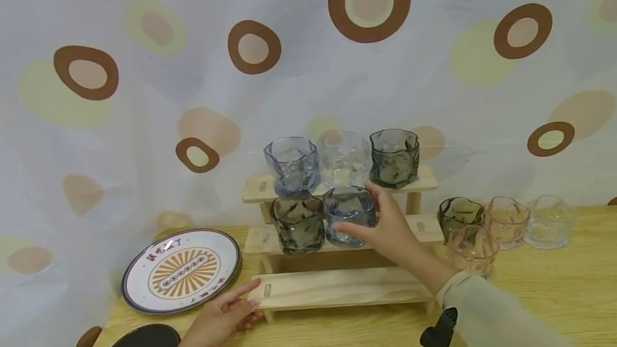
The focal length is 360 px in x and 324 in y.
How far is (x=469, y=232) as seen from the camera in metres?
0.573

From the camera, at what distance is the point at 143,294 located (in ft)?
2.008

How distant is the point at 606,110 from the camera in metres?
0.517

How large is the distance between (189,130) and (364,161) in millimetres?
281

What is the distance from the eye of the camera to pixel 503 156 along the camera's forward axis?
58.9 centimetres

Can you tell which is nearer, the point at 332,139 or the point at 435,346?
the point at 435,346

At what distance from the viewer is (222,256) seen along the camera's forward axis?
2.160 feet

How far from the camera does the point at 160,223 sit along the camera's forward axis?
73.5 cm

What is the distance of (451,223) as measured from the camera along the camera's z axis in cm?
61.4

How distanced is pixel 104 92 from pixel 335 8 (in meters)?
0.318

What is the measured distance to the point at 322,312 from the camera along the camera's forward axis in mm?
545

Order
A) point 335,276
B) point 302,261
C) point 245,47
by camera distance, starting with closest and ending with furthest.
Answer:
point 245,47 → point 335,276 → point 302,261

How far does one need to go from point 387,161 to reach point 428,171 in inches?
3.13

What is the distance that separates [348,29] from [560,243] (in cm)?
52.2

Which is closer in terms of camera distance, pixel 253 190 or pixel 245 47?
pixel 245 47

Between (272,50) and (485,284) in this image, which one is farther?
(272,50)

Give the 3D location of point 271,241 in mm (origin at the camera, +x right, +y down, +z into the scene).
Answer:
(-55, 115, 544)

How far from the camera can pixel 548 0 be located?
43.9cm

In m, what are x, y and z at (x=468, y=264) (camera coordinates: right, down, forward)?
(0.247, 0.156, 0.523)

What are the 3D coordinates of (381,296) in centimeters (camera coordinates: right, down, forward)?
(10.7, 20.1, 50.4)

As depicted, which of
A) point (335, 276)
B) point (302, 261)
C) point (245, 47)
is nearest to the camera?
point (245, 47)

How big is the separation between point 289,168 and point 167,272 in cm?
32.3

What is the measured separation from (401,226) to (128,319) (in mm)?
463
